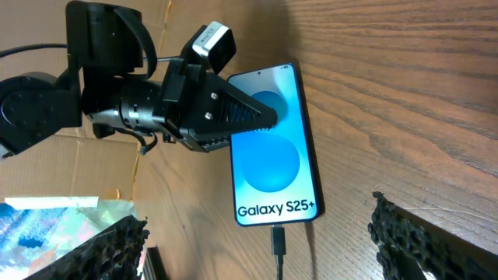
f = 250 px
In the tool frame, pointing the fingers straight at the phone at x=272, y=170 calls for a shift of 2.3 cm to the right and 5.1 cm down.
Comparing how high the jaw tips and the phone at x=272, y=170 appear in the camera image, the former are lower.
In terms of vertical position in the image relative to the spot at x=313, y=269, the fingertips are further up.
